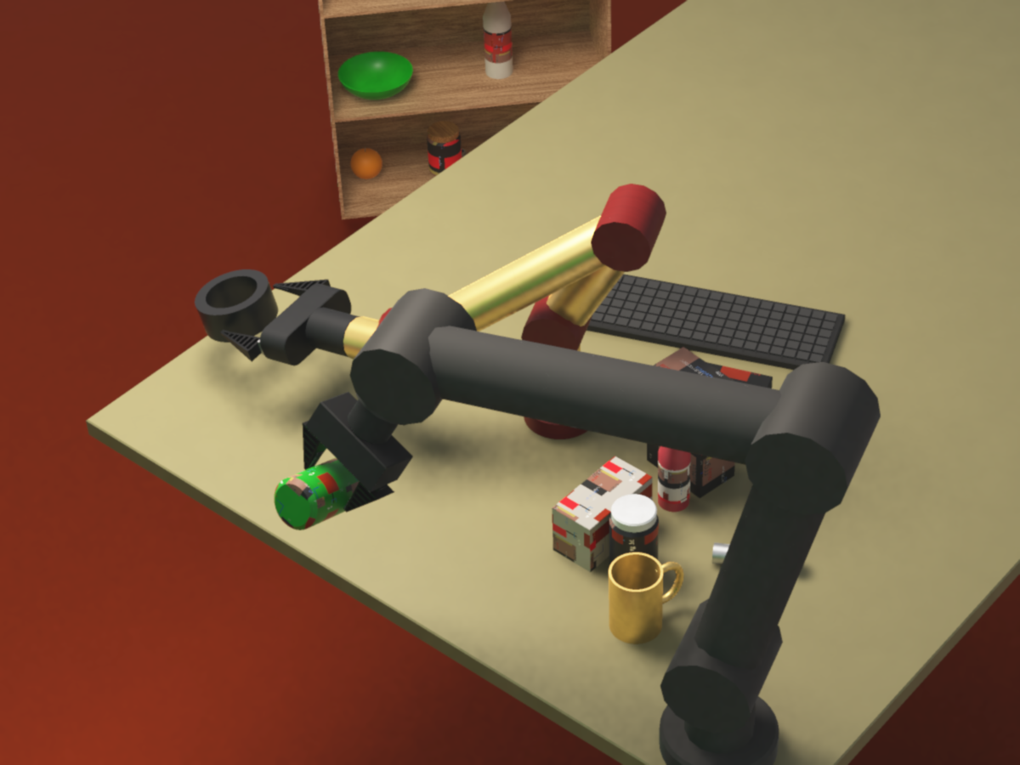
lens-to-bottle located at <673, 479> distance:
9.3 feet
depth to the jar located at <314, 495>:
8.2 feet
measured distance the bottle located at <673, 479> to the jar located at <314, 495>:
1.8 feet
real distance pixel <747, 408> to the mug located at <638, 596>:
1.6 feet
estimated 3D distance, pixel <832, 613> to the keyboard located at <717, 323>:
1.9 feet
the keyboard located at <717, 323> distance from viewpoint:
10.3 feet
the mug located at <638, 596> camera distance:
8.6 feet
